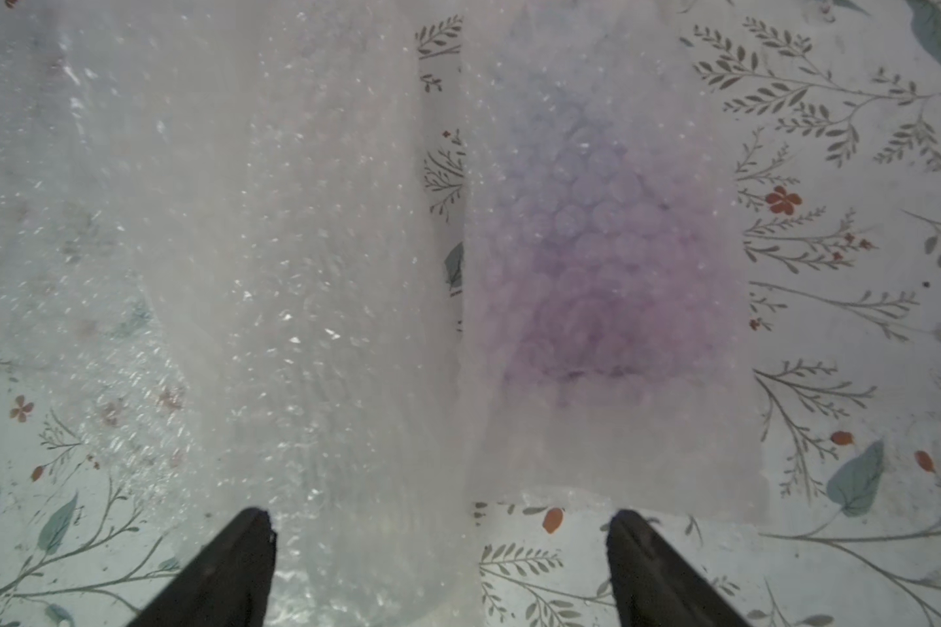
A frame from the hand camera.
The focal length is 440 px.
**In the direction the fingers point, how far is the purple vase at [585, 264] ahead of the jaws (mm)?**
54 mm

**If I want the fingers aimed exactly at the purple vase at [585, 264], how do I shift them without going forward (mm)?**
right: 41 mm / up: 37 mm

